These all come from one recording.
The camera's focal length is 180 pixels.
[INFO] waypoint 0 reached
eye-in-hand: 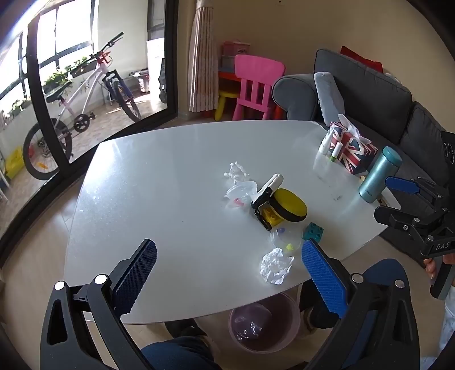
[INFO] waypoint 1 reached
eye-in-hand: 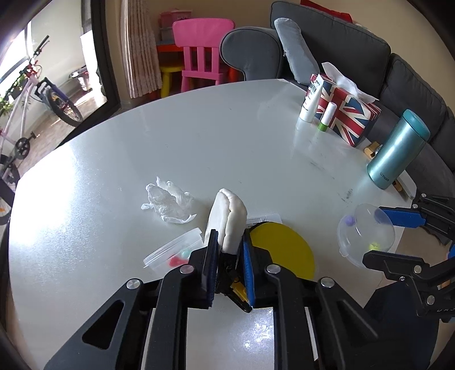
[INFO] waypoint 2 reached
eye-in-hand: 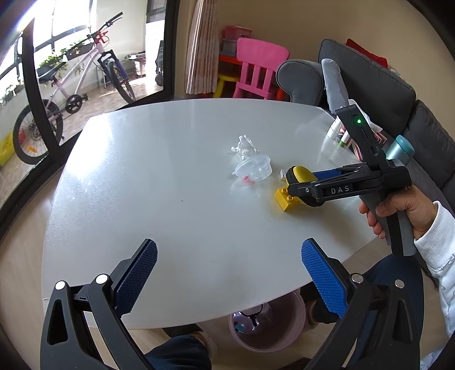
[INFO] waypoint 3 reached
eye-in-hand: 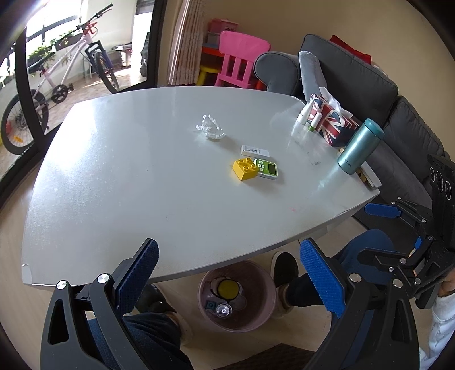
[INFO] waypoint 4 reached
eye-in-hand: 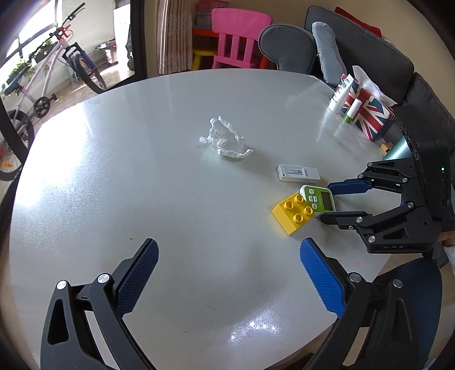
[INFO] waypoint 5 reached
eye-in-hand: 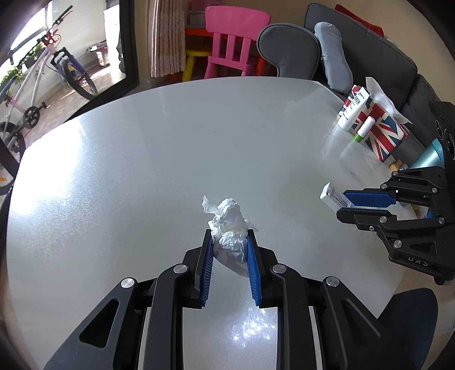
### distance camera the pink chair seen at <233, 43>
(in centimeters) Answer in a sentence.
The photo places the pink chair seen at <233, 43> at a depth of 71.2 centimetres.

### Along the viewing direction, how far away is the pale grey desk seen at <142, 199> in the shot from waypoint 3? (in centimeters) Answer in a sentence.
The camera sees the pale grey desk seen at <142, 199> in the shot from waypoint 3 at a depth of 23.3 centimetres.

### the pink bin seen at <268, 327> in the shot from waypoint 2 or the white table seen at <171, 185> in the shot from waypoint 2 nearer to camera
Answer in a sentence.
Between the pink bin seen at <268, 327> in the shot from waypoint 2 and the white table seen at <171, 185> in the shot from waypoint 2, the one that comes first in depth is the white table.

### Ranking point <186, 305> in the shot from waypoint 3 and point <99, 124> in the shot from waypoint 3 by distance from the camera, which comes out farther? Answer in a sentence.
Of the pair point <186, 305> in the shot from waypoint 3 and point <99, 124> in the shot from waypoint 3, the one farther out is point <186, 305> in the shot from waypoint 3.

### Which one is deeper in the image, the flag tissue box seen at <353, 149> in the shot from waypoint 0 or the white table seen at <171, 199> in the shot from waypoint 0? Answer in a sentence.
Between the white table seen at <171, 199> in the shot from waypoint 0 and the flag tissue box seen at <353, 149> in the shot from waypoint 0, the greater distance from the camera belongs to the flag tissue box.

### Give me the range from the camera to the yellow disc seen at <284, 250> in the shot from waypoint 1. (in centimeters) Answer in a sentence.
The camera's distance to the yellow disc seen at <284, 250> in the shot from waypoint 1 comes out to 13.3 centimetres.

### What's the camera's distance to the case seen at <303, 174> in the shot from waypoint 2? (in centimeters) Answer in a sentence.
Looking through the camera, the case seen at <303, 174> in the shot from waypoint 2 is about 24.8 centimetres away.

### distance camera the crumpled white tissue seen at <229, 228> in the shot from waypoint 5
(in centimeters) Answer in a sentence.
The crumpled white tissue seen at <229, 228> in the shot from waypoint 5 has a depth from the camera of 10.8 centimetres.

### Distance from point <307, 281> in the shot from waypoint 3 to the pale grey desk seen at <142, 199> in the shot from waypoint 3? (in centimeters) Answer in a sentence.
A string stretched from the pale grey desk seen at <142, 199> in the shot from waypoint 3 to point <307, 281> in the shot from waypoint 3 would measure 44.4 centimetres.

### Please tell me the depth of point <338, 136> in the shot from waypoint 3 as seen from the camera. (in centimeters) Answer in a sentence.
Point <338, 136> in the shot from waypoint 3 lies at roughly 43.6 centimetres from the camera.

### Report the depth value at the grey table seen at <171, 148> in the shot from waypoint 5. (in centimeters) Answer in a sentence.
Along the camera's viewing axis, the grey table seen at <171, 148> in the shot from waypoint 5 is 21.5 centimetres out.

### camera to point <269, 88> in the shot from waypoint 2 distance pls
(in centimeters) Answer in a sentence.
The depth of point <269, 88> in the shot from waypoint 2 is 102.0 centimetres.

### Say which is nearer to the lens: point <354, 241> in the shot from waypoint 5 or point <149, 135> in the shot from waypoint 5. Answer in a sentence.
Between point <149, 135> in the shot from waypoint 5 and point <354, 241> in the shot from waypoint 5, the nearer to the camera turns out to be point <354, 241> in the shot from waypoint 5.

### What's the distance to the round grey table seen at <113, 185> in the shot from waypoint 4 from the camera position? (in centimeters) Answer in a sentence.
The distance from the camera to the round grey table seen at <113, 185> in the shot from waypoint 4 is 17.2 centimetres.

